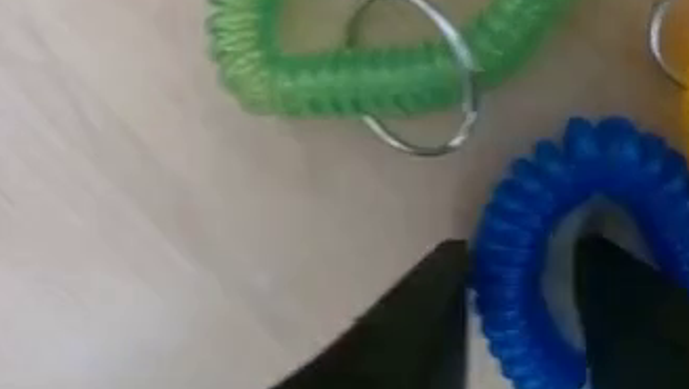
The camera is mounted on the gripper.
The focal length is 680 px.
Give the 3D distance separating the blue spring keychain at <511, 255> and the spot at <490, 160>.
1.3 centimeters
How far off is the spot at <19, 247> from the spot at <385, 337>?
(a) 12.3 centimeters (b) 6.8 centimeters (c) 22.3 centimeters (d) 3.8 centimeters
b
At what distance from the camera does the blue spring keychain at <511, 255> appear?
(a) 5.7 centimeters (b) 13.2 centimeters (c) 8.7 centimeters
c
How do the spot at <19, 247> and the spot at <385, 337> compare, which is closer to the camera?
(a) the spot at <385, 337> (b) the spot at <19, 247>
a
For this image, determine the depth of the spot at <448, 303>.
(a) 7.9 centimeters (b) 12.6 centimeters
a
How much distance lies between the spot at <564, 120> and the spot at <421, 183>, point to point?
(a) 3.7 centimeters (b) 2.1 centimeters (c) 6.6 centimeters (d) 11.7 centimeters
b
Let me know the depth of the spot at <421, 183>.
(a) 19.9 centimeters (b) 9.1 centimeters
b
